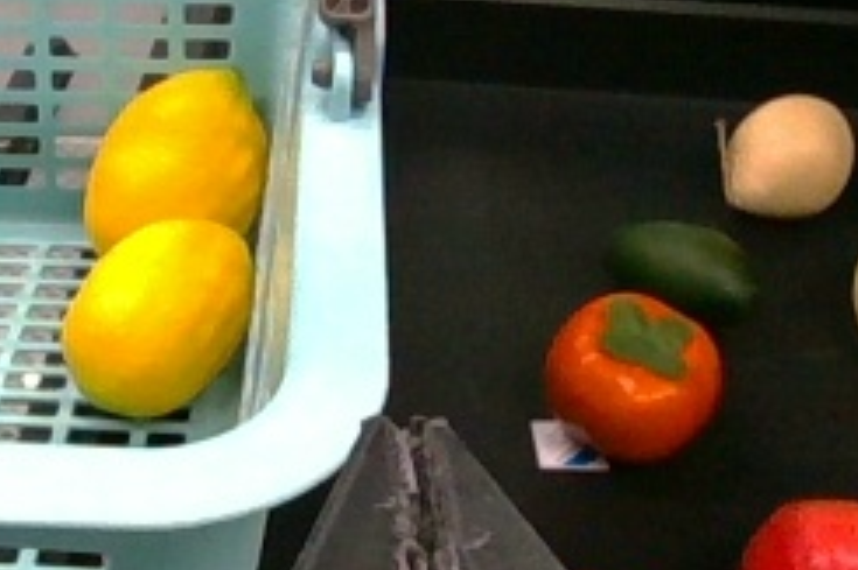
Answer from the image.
[request] Would you say the bright yellow oval lemon located at (155, 316) is wider than 100 millimeters? Return a boolean.
[reply] False
[request] Would the bright yellow oval lemon located at (155, 316) need to be nudged right or left to be horizontally centred in the image?
[reply] Right
